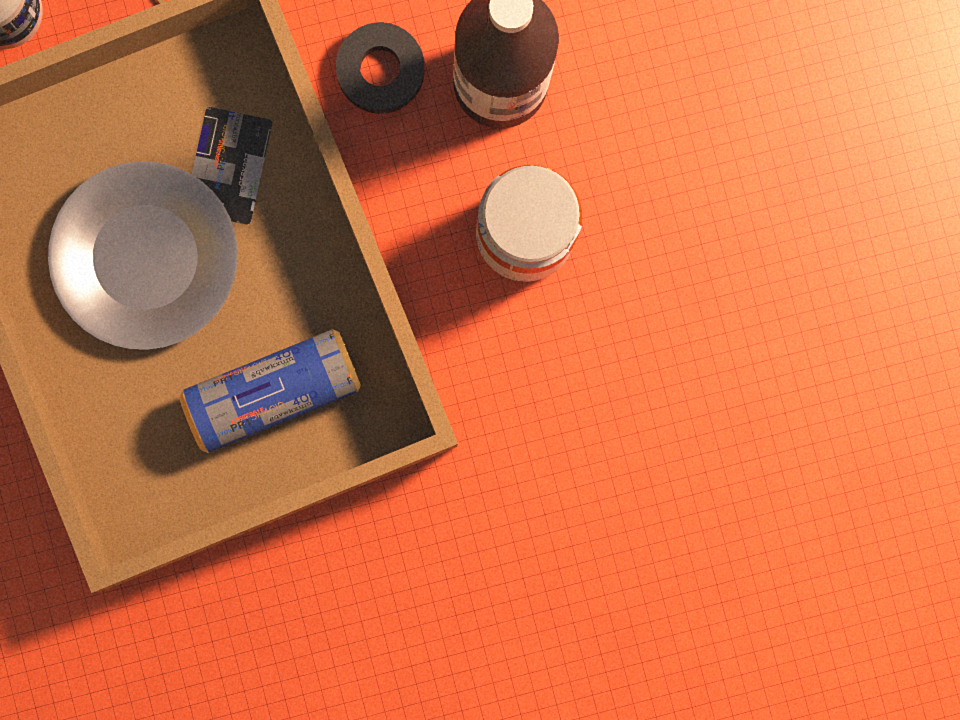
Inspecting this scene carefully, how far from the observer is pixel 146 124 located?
210.0 cm

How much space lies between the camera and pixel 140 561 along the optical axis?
2.006m

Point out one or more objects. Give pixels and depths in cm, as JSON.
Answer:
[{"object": "jar", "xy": [528, 222], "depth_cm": 197.2}, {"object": "card", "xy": [232, 159], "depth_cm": 209.9}]

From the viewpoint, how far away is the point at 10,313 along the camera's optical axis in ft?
6.853

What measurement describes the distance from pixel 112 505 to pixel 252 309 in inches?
7.46

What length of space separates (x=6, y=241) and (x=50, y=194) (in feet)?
0.167

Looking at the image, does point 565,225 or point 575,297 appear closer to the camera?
point 565,225

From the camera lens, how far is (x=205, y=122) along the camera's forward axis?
2101 mm

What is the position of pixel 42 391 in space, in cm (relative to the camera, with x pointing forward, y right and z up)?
(208.5, -34.5, -2.5)

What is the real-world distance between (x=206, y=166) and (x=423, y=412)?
10.26 inches

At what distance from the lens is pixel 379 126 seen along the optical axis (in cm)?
210.6

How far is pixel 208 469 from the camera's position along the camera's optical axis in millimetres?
2083

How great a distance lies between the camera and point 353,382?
6.710 feet

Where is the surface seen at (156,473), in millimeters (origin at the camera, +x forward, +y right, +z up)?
(2083, -255, -89)

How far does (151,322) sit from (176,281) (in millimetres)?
38

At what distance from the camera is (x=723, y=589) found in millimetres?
2087
